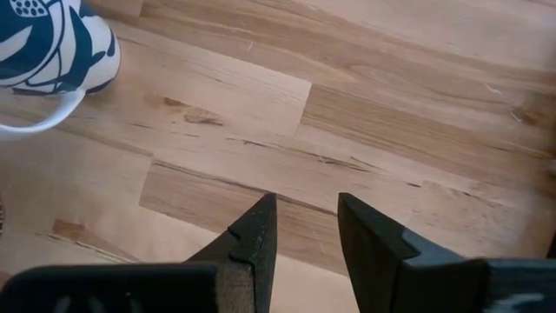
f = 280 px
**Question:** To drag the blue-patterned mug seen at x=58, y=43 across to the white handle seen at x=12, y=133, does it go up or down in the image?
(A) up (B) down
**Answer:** (B) down

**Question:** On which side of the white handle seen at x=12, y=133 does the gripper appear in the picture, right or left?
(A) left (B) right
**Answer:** (B) right

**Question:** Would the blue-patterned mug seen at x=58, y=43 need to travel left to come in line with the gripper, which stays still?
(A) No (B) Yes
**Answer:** (A) No

